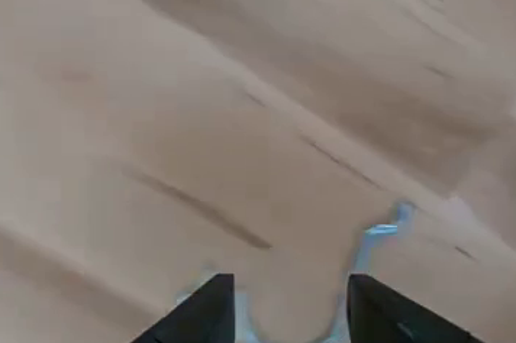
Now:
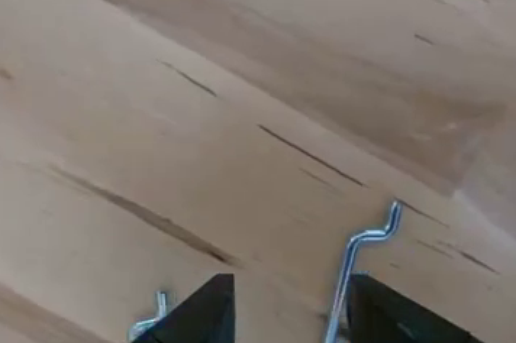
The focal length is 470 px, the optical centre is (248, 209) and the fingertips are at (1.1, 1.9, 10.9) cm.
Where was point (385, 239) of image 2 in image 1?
[394, 232]
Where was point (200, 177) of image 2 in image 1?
[246, 175]
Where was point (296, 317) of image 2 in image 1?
[316, 294]
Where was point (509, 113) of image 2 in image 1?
[497, 135]
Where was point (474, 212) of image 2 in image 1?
[465, 213]
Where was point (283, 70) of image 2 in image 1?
[319, 89]
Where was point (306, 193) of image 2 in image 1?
[333, 192]
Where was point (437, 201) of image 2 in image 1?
[437, 203]
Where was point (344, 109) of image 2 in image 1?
[366, 123]
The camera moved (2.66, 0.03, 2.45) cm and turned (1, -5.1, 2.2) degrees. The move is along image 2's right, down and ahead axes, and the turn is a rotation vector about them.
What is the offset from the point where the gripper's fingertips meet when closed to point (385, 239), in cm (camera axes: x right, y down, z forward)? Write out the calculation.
In image 1: (394, 232)
Lens distortion: small
Corrected for the turn = (394, 232) rotated by (-1, 5.1, -2.2) degrees = (442, 234)
Shift in x = 442 - 385 = 57 px
Pixels from centre = 442 - 248 = 194 px
Depth = (focal length · move right - pixels from centre · move ahead) / shift = (470 · 2.66 - 194 · 2.45) / 57 = (1250.2 - 475.3) / 57 = 774.9 / 57 = 13.6 cm
Right of the camera = (x - centre x) · depth / focal length = (385 - 248) · 13.6 / 470 = 4.0 cm
Down from the camera = (y - centre y) · depth / focal length = (239 - 209) · 13.6 / 470 = 0.9 cm
Offset = (right, down, depth) - fingertips = (4.0, 0.9, 13.6) - (1.1, 1.9, 10.9) = (2.9, -1.0, 2.7) cm
Is that point where the fingertips would close? no
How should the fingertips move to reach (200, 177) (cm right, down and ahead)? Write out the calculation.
In image 1: (246, 175)
Lens distortion: small
Corrected for the turn = (246, 175) rotated by (-1, 5.1, -2.2) degrees = (287, 182)
Shift in x = 287 - 200 = 87 px
Pixels from centre = 287 - 248 = 39 px
Depth = (focal length · move right - pixels from centre · move ahead) / shift = (470 · 2.66 - 39 · 2.45) / 87 = (1250.2 - 95.55) / 87 = 1154.65 / 87 = 13.3 cm
Right of the camera = (x - centre x) · depth / focal length = (200 - 248) · 13.3 / 470 = -1.4 cm
Down from the camera = (y - centre y) · depth / focal length = (177 - 209) · 13.3 / 470 = -0.9 cm
Offset = (right, down, depth) - fingertips = (-1.4, -0.9, 13.3) - (1.1, 1.9, 10.9) = (-2.5, -2.8, 2.4) cm
Is that point where the fingertips would close? no
